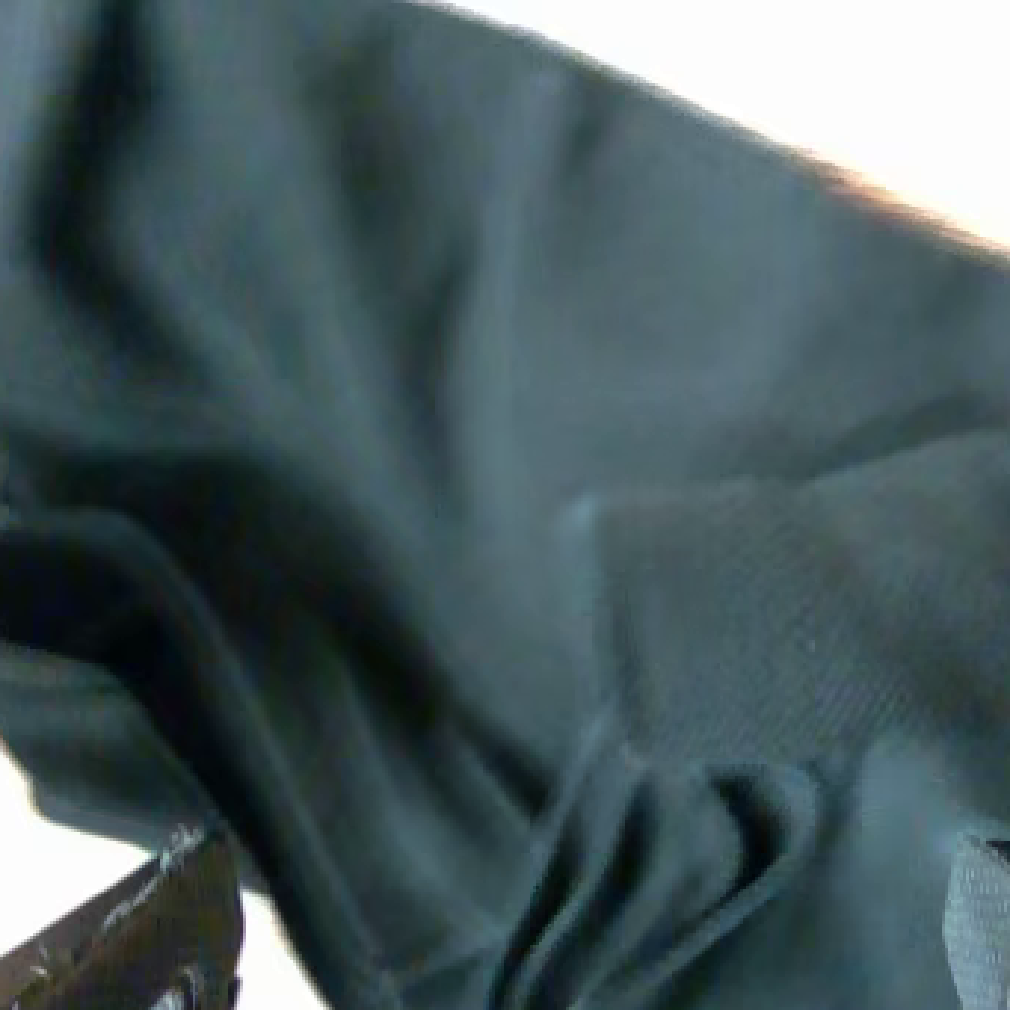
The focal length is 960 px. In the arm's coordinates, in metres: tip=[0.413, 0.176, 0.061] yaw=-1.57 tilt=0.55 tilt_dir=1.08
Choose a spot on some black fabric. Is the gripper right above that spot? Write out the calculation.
Black fabric: at (884, 635)
Spot straight below the gripper: (755, 744)
Gap right in the image ≈ 0.014 m
Gap up in the image ≈ 0.015 m
Image right, in the arm's axes = (cos(yaw), sin(yaw)) = (cos(-1.57), sin(-1.57)) = (0.001, -1.000)
Image up, in the arm's axes = (-sin(yaw), cos(yaw)) = (1.000, 0.001)
Move = gap right × image right + gap up × image up = 0.014 × (0.001, -1.000) + 0.015 × (1.000, 0.001) = (0.015, -0.014) m
Goal = tip + move = (0.413, 0.176) + (0.015, -0.014) = (0.428, 0.162) m
Length of the move = √(0.015² + (-0.014)²) = 0.021 m
Lined up (within 0.02 m)? 0.021 ≥ 0.02, so no
